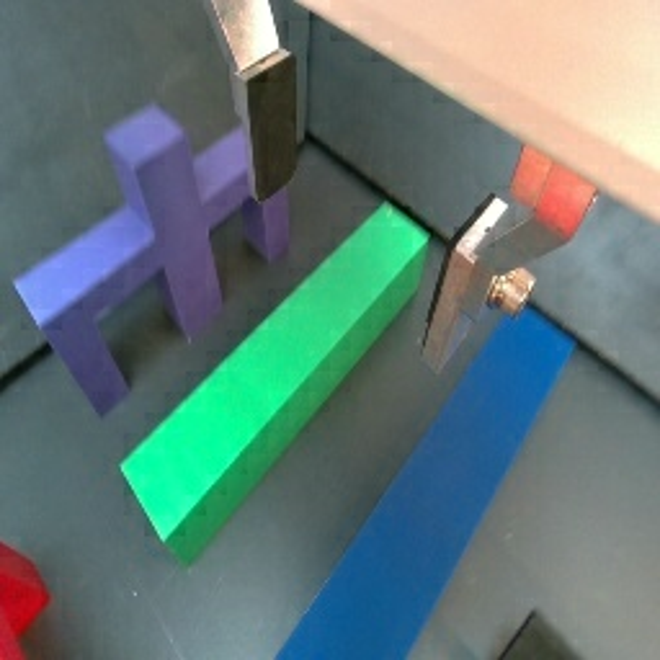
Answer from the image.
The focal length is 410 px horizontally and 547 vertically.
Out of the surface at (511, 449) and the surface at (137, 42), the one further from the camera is the surface at (137, 42).
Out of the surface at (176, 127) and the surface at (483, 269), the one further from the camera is the surface at (176, 127).
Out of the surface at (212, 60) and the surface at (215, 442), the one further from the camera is the surface at (212, 60).
